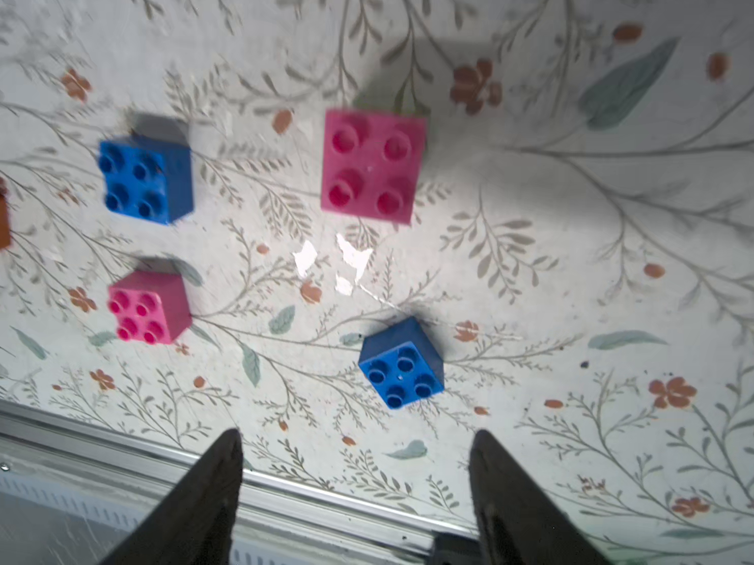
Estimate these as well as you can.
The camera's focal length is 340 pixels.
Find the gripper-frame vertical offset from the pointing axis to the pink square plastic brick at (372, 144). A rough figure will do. The up/down move of the end effector in its own frame that lines it up with the pink square plastic brick at (372, 144) is 3 inches up.
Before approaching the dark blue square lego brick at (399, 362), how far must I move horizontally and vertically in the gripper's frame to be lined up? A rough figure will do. Shift 1 inch to the right and 1 inch down.
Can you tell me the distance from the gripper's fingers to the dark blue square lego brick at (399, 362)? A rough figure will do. Estimated at 3 inches.
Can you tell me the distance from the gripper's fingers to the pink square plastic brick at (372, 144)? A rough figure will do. Estimated at 3 inches.
